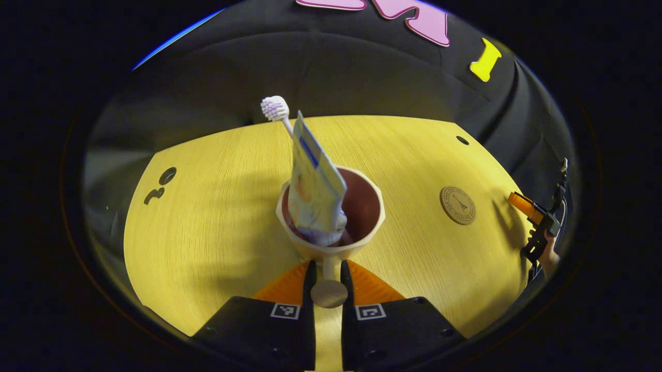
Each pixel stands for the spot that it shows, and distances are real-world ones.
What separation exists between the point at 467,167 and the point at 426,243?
0.317m

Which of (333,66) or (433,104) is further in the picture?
(433,104)

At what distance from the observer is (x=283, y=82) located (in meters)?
0.254

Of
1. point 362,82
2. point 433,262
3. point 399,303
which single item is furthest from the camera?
point 362,82

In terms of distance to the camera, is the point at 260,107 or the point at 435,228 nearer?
the point at 435,228

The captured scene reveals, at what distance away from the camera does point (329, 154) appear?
302mm

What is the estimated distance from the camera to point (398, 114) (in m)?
0.411

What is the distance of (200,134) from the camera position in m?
0.293

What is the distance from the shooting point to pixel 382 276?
6.66 inches

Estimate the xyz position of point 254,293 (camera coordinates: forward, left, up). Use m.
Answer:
(0.142, 0.089, -0.138)

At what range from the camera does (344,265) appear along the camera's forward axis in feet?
0.425

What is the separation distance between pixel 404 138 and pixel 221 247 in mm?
444

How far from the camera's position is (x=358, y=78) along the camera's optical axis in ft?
0.909

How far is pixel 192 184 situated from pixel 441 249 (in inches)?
17.11

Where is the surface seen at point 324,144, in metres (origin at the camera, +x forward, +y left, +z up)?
(0.318, 0.011, 0.102)

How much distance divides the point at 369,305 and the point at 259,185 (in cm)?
22.9

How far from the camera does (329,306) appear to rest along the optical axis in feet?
0.268
